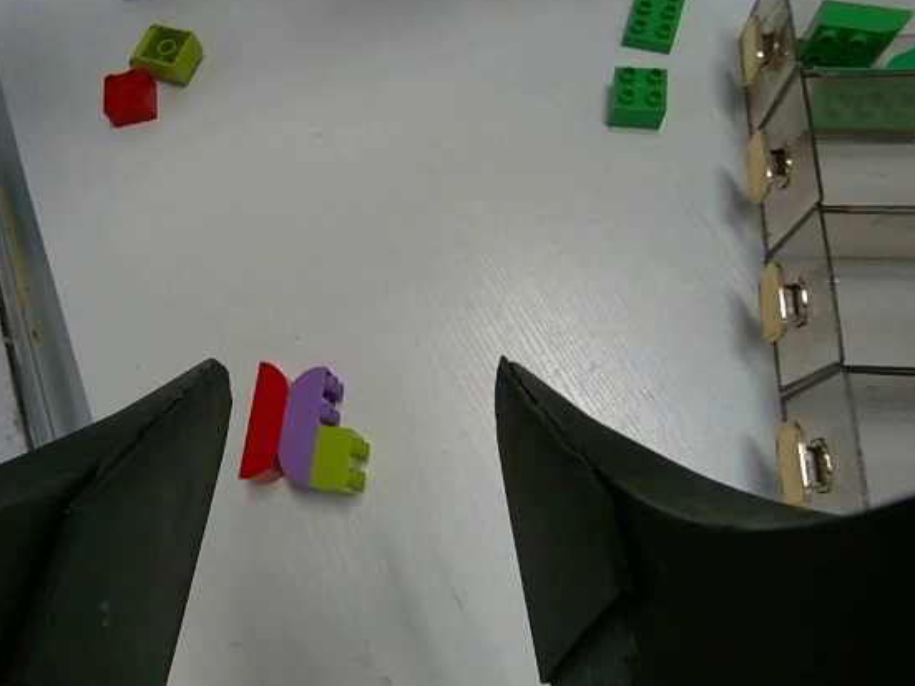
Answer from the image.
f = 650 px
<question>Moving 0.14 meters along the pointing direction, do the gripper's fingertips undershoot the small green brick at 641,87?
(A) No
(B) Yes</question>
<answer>B</answer>
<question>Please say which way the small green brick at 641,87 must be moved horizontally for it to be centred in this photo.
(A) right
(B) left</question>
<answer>B</answer>
